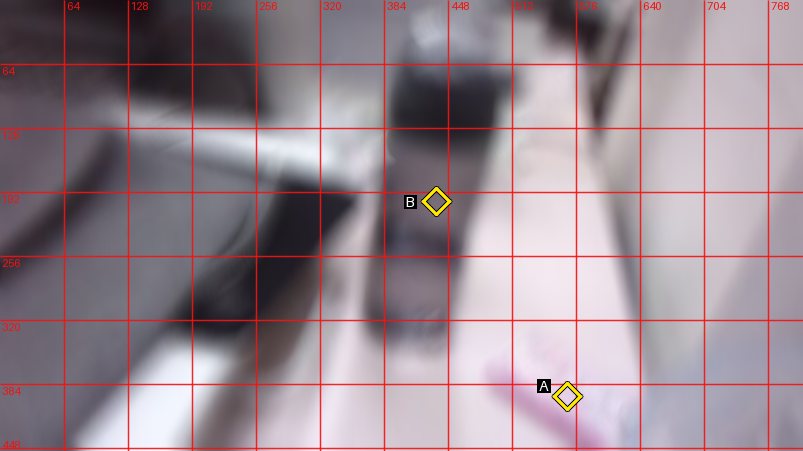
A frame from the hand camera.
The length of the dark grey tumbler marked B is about 9 inches.
